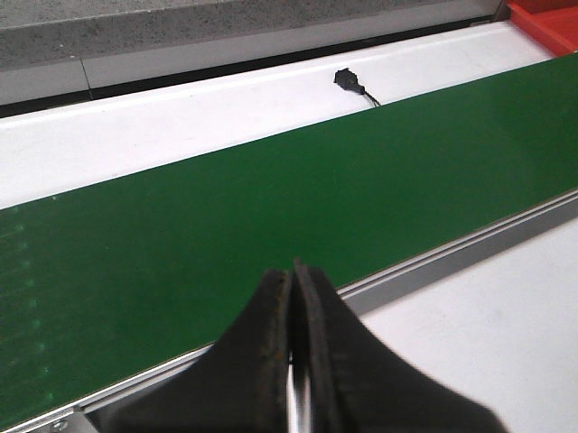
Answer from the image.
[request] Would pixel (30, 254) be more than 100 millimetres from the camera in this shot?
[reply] Yes.
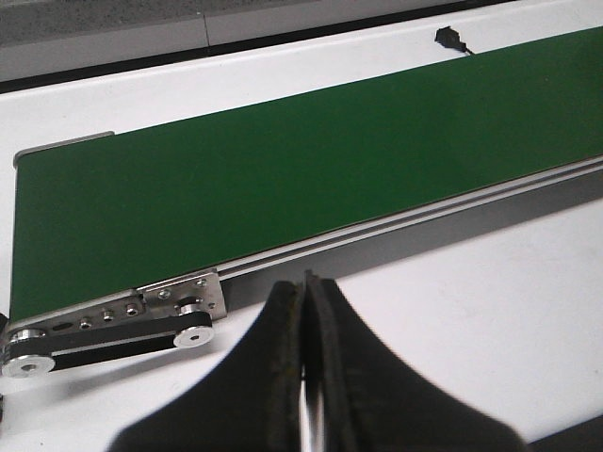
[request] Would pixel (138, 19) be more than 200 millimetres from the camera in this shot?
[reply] Yes.
